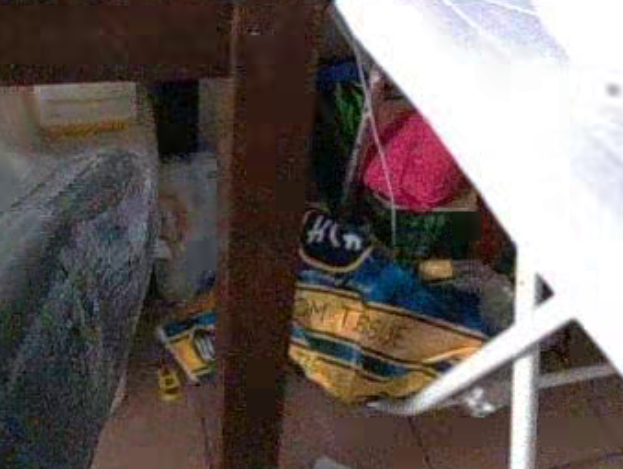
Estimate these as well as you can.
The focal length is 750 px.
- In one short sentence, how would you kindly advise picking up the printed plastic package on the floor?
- Please grip it gently with a wide hold and ease it clear of the nearby legs so the plastic doesn't tear.
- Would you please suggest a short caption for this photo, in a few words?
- Cluttered floor beneath the furniture
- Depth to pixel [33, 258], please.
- The camera is separated from pixel [33, 258] by 7.1 cm.
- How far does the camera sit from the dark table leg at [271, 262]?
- The dark table leg at [271, 262] lies at roughly 61.0 cm from the camera.
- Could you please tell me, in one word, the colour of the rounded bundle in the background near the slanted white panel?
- Pink
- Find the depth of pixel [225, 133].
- Pixel [225, 133] sits 54.2 cm from the camera.
